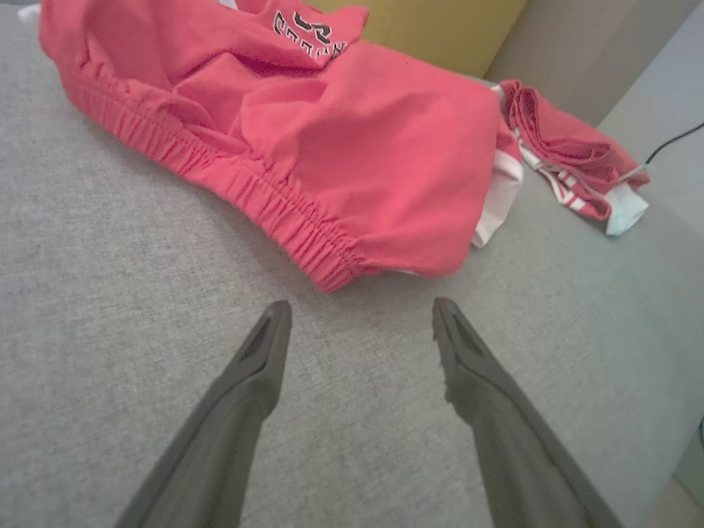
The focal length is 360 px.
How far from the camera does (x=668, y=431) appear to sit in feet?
0.65

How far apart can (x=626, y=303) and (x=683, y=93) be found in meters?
0.70

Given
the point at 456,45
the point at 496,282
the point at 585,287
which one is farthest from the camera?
the point at 456,45

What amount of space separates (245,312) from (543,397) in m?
0.15

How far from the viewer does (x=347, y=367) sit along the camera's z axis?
0.14 metres

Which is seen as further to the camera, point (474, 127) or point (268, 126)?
point (474, 127)

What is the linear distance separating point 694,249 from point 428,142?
0.39 meters

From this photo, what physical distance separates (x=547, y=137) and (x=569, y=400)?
240 millimetres

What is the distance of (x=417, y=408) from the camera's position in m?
0.14

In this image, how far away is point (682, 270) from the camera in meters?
0.33

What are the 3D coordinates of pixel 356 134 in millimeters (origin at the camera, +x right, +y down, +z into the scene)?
(2, -56, 159)

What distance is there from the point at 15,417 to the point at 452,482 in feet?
0.46

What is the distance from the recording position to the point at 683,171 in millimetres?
681

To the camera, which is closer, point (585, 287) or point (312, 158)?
point (312, 158)

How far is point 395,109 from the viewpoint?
0.570 ft

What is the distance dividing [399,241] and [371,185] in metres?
0.03

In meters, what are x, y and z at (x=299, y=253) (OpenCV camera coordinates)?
(-0.019, -0.004, 0.133)

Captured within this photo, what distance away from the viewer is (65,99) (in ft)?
0.57

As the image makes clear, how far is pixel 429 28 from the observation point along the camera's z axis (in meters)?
0.57

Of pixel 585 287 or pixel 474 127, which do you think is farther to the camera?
pixel 585 287

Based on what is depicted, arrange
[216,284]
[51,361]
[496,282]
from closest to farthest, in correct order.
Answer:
[51,361]
[216,284]
[496,282]

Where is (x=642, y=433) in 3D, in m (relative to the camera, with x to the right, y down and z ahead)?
(0.162, 0.094, 0.186)

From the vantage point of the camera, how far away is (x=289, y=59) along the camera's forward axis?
0.22 metres
